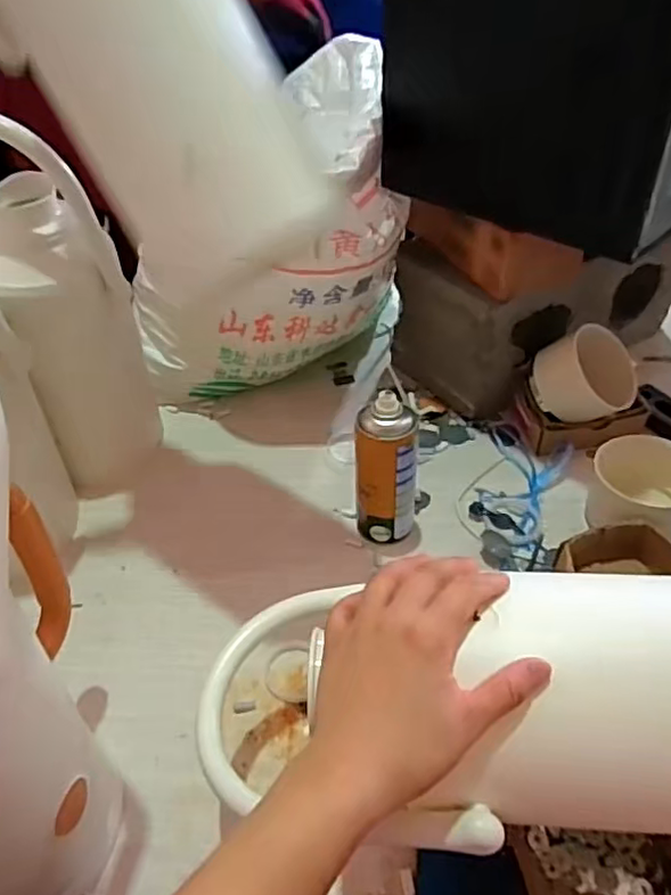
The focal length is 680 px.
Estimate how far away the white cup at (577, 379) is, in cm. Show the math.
Edges: (528, 379), (638, 379)
Actual span ≈ 13.4 cm
Apparent span = 638 - 528 = 110 px
Distance from the camera = focal length * actual span / apparent span = 680 * 13.4 / 110 = 82.8 cm
